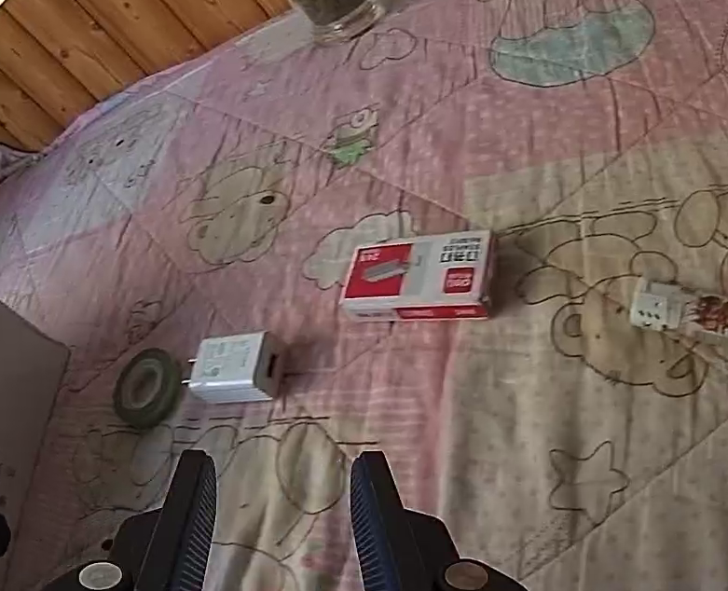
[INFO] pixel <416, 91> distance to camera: 14.1 inches
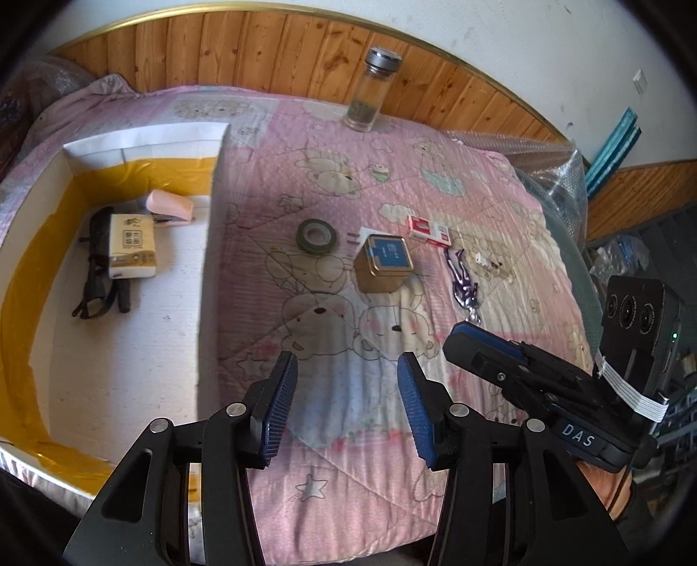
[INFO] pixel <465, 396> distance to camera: 11.0 inches
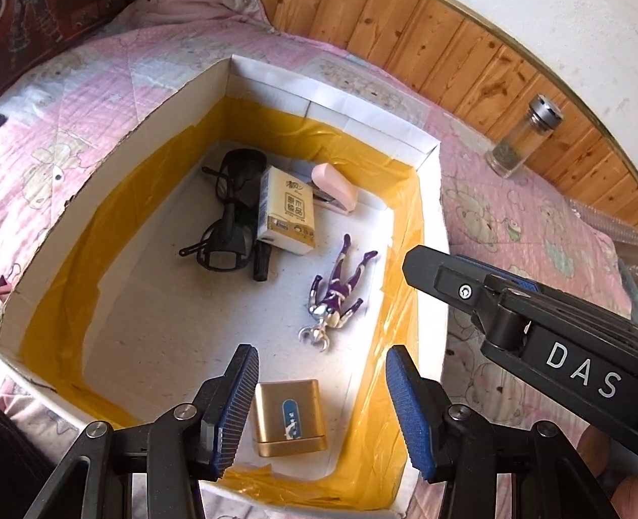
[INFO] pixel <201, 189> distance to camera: 12.0 inches
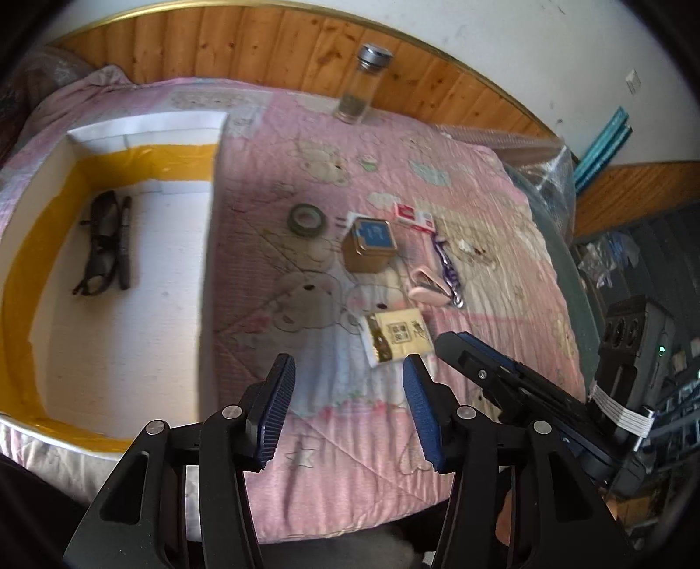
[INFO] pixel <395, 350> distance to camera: 10.9 inches
